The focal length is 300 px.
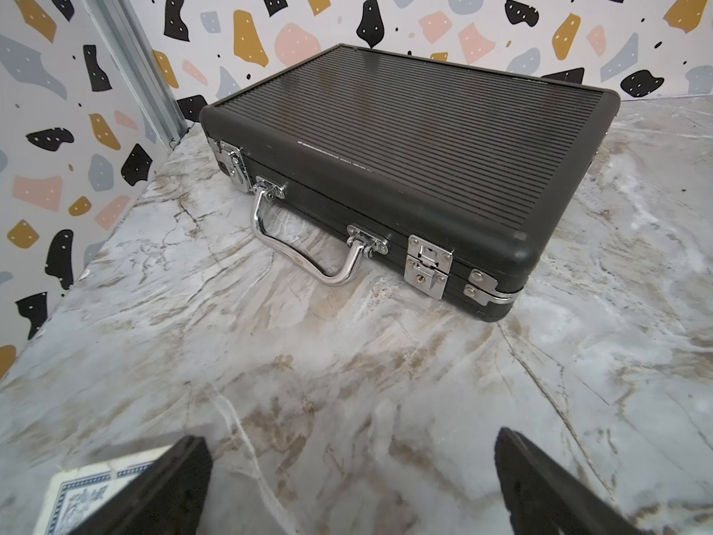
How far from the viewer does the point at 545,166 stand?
0.608ft

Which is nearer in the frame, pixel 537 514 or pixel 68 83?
pixel 537 514

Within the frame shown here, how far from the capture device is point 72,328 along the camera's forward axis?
21.9 cm

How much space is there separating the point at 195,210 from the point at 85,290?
0.356 ft

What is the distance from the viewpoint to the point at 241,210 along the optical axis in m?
0.290

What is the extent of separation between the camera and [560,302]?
201 mm

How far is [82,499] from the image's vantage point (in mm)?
143

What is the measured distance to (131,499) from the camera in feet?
0.210

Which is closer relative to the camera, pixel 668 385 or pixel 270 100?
pixel 668 385

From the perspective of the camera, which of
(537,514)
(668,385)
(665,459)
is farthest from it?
(668,385)

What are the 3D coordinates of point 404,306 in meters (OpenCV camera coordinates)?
(0.033, 0.026, 0.208)

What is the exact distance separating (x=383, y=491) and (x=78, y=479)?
0.534ft

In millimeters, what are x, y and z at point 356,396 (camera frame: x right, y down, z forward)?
(0, 71, 173)

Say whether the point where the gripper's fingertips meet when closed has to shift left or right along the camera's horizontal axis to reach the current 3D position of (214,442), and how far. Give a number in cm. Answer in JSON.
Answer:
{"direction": "left", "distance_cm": 7.8}

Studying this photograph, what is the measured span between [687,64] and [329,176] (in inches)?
19.00

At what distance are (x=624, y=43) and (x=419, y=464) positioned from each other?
486 mm

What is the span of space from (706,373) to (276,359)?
0.248 metres

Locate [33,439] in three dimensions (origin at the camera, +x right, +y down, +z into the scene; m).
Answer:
(-0.191, 0.094, 0.170)

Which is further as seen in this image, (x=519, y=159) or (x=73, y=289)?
(x=73, y=289)

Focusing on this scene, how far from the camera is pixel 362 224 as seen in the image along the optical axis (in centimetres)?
20.4

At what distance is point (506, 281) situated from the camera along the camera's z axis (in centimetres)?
15.7

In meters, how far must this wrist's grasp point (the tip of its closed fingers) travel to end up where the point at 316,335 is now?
0.110

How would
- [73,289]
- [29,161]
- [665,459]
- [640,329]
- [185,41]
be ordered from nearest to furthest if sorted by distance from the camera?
[665,459] < [640,329] < [73,289] < [29,161] < [185,41]

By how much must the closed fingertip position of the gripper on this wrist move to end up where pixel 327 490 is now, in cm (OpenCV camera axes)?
(-1.3, 5.0, 5.2)

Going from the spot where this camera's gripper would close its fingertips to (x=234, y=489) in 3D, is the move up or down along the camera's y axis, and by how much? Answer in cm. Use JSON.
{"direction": "down", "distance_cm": 5.2}

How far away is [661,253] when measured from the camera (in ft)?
0.726

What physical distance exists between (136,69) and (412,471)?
0.494m
